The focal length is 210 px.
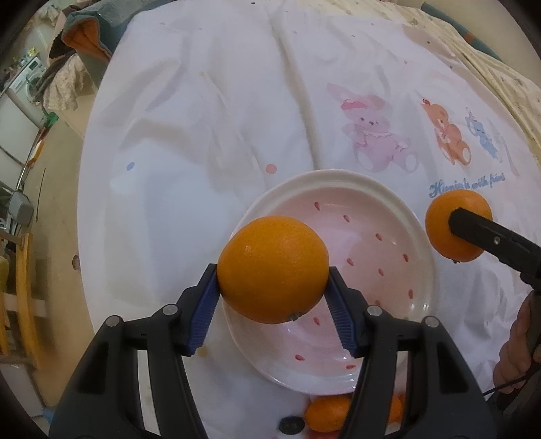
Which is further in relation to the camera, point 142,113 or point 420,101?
point 420,101

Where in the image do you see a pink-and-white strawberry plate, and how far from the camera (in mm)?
[355, 189], 188 mm

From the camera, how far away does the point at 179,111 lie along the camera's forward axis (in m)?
0.20

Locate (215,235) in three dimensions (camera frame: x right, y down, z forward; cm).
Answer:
(-4.8, 1.6, 17.4)

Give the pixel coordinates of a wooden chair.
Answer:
(20, 287)

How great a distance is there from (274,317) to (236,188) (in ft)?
0.42

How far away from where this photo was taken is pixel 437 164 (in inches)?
8.41

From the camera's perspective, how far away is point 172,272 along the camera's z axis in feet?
0.49

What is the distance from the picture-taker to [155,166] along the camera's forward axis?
0.18 meters

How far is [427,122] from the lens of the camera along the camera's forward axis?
23.8 centimetres

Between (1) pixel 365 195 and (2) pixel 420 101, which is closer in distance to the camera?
(1) pixel 365 195

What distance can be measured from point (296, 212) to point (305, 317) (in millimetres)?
94

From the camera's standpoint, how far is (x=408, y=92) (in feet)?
0.85

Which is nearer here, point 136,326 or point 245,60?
point 136,326

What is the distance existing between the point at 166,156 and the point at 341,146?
0.19m

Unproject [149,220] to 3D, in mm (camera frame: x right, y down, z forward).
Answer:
(-105, 3, 158)

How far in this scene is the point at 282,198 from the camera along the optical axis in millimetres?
178

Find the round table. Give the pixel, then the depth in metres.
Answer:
(189, 142), 0.197 metres

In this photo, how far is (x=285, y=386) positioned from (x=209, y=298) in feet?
0.34

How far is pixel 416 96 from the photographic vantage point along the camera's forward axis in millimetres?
259
